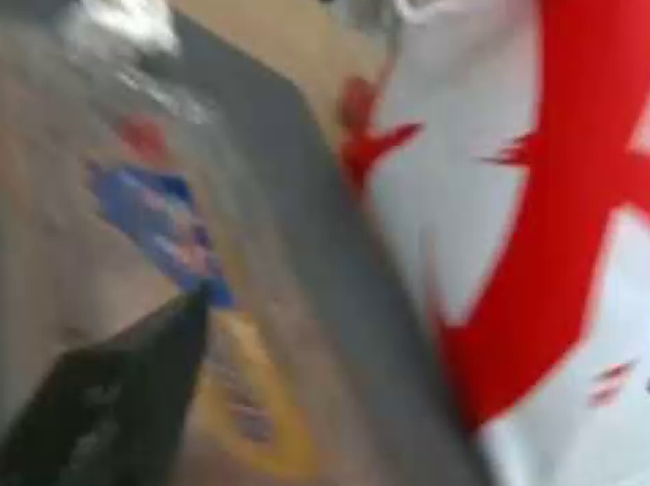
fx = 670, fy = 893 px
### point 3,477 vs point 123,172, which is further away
point 123,172

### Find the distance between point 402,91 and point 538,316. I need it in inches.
around 6 inches

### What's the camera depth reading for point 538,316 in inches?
around 12 inches

